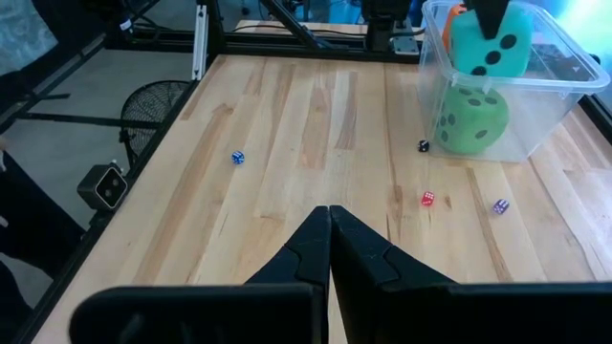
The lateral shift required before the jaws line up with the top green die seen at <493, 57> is 0.215 m to the right.
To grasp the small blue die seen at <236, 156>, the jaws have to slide left.
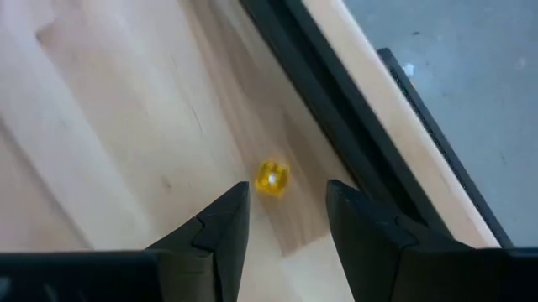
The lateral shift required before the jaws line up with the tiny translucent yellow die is 0.008 m to the left.
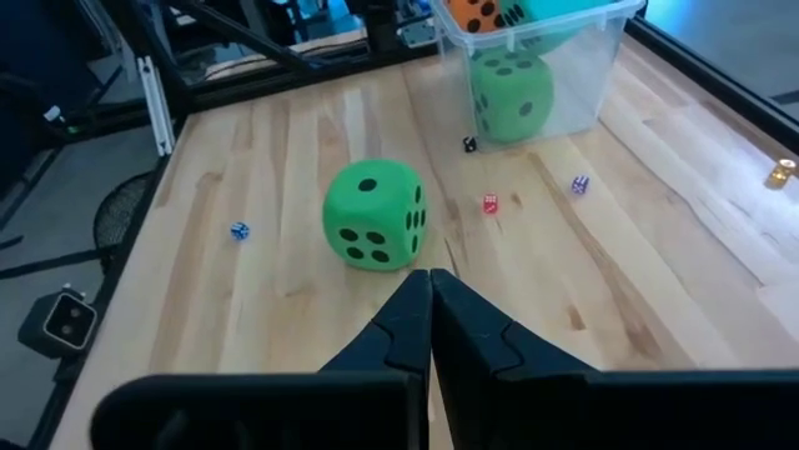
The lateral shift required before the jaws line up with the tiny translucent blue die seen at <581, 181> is 0.176 m to the right.
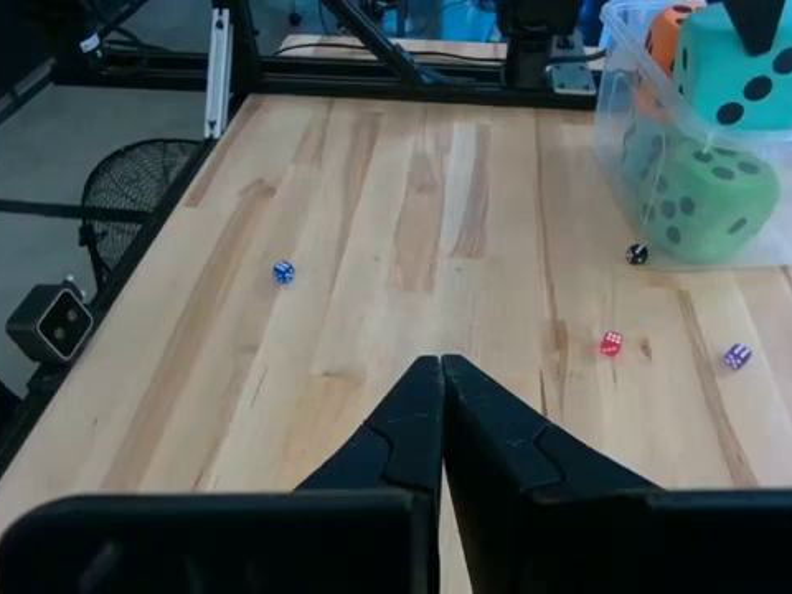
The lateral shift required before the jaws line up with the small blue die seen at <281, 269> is 0.114 m to the left.
